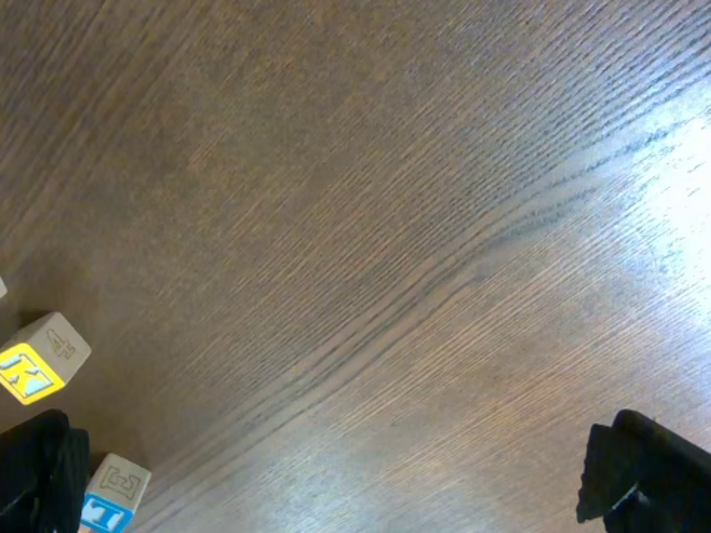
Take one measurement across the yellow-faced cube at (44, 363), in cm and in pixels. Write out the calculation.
Real size ≈ 3.5 cm
Edge pixels: (16, 334), (64, 384)
Apparent size = √((64 − 16)² + (384 − 334)²) = 69 px
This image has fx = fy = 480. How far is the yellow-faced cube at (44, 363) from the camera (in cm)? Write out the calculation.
Distance = focal length × real size ÷ apparent size = 480 × 3.5 ÷ 69 = 24.3 cm
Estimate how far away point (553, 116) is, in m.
0.202
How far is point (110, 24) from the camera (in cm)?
19.5
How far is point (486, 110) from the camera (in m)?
0.203
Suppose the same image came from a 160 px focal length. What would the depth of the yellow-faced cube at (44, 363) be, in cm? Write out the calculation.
Distance = focal length × real size ÷ apparent size = 160 × 3.5 ÷ 69 = 8.1 cm
